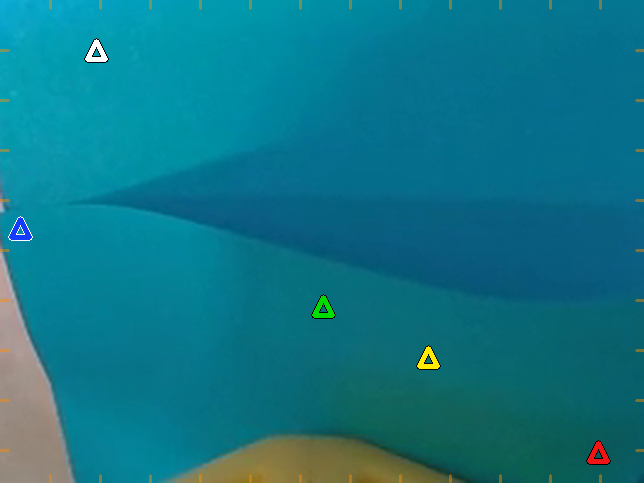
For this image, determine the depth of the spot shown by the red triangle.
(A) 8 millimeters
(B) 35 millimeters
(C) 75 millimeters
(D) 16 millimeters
C

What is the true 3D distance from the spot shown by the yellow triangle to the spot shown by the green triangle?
10 millimeters

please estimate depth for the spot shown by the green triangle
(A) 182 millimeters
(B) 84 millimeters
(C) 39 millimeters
B

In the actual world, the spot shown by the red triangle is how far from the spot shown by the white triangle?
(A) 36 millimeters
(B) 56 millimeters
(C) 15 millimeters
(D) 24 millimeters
B

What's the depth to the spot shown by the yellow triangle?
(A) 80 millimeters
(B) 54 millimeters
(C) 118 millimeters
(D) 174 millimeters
A

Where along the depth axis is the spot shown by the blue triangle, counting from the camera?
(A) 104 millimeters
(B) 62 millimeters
A

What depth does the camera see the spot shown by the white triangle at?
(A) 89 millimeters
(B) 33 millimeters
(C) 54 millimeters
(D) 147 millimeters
A

